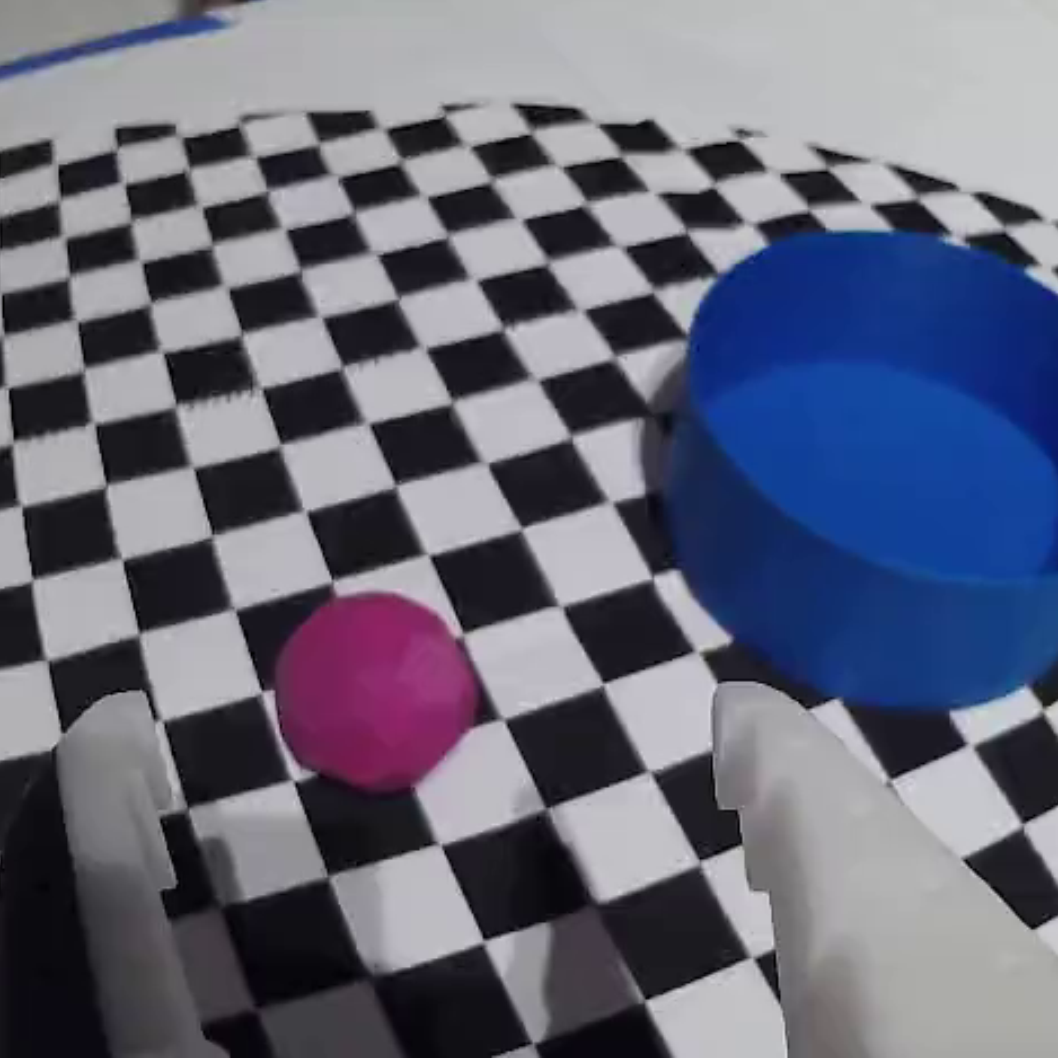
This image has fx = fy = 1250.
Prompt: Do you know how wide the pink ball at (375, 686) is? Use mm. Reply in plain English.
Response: Side to side, the width of the pink ball at (375, 686) is about 34 mm.

